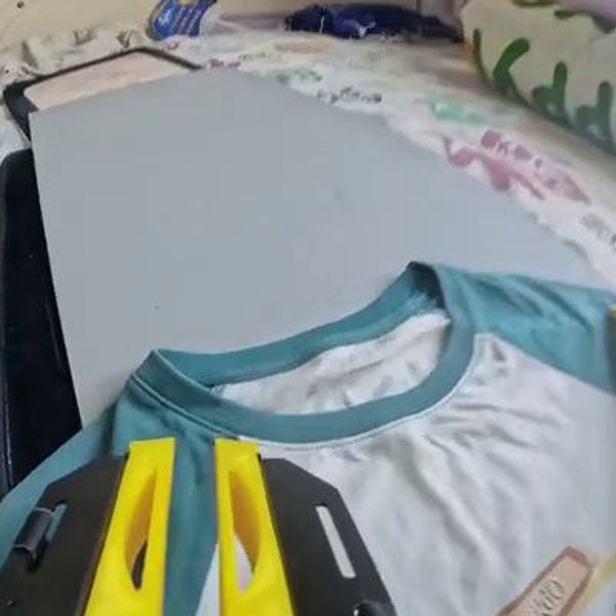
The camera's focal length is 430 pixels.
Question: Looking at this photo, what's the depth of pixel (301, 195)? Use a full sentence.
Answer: From where the picture was taken, pixel (301, 195) is about 78.0 centimetres away.

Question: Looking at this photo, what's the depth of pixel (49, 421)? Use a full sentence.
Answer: The z-distance from the camera to pixel (49, 421) is 39.2 centimetres.

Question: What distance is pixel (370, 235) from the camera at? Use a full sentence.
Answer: Judging by eye, pixel (370, 235) is 68.5 centimetres from the camera.

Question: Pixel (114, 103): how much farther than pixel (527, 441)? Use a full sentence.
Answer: Along the depth axis, pixel (114, 103) lies beyond pixel (527, 441) by 98.2 centimetres.

